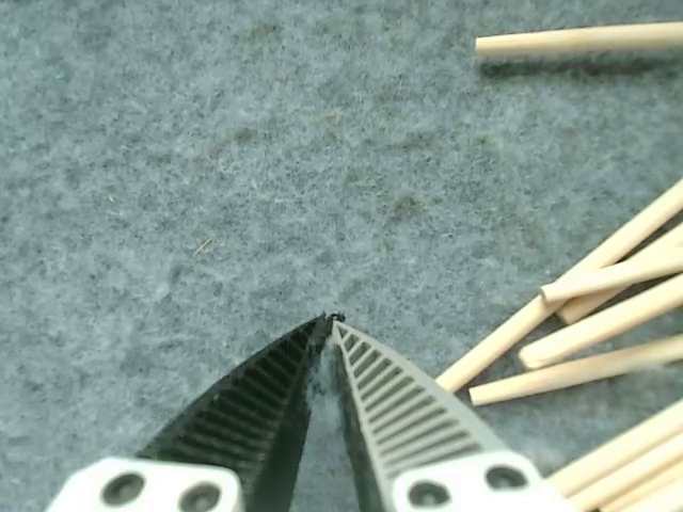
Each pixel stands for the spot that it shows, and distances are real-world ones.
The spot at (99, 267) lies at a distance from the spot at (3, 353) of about 3.9 cm.
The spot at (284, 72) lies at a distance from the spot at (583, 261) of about 9.6 cm.
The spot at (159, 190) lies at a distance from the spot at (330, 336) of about 6.6 cm.
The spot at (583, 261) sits 12.2 cm from the camera.
